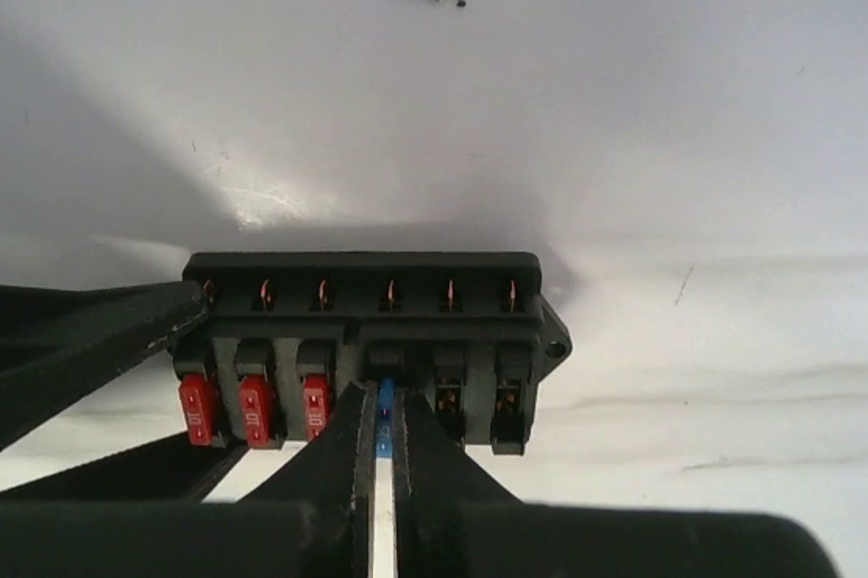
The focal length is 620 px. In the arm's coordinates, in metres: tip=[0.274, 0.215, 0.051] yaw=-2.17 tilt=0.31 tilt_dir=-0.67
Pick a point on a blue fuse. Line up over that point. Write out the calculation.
Blue fuse: at (386, 389)
Where the gripper would land: (374, 314)
Error right in the image ≈ 0.004 m
Error up in the image ≈ 0.006 m, ignoring height (the point only appears below the landing spot because of the viewpoint)
Image right, in the arm's axes = (cos(yaw), sin(yaw)) = (cos(-2.17), sin(-2.17)) = (-0.564, -0.826)
Image up, in the arm's axes = (-sin(yaw), cos(yaw)) = (0.826, -0.564)
Move = error right × image right + error up × image up = 0.004 × (-0.564, -0.826) + 0.006 × (0.826, -0.564) = (0.003, -0.007) m
Goal = tip + move = (0.274, 0.215) + (0.003, -0.007) = (0.277, 0.208) m
Distance to move = √(0.003² + (-0.007)²) = 0.008 m
Already lined up (within 0.02 m)? 0.008 < 0.02, so yes
